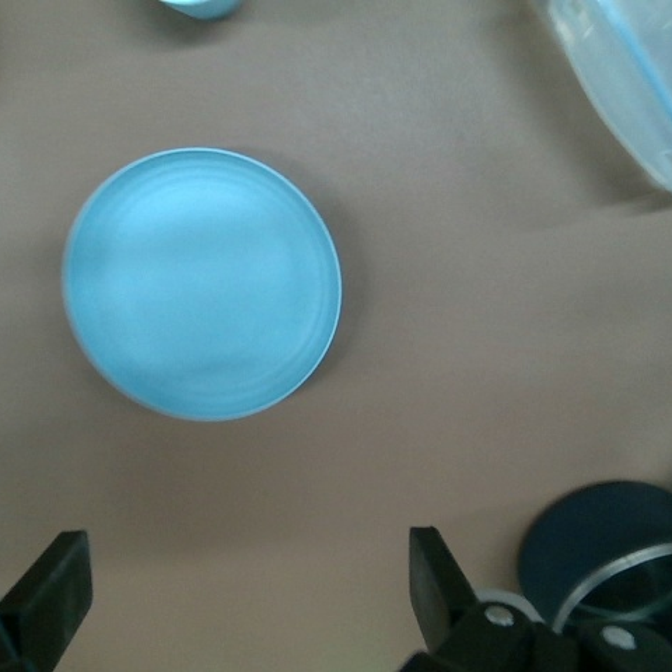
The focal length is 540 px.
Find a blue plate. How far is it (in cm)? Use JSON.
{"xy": [202, 280], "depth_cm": 40.3}
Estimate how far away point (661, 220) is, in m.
0.383
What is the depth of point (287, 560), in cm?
48.1
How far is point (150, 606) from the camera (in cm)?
50.0
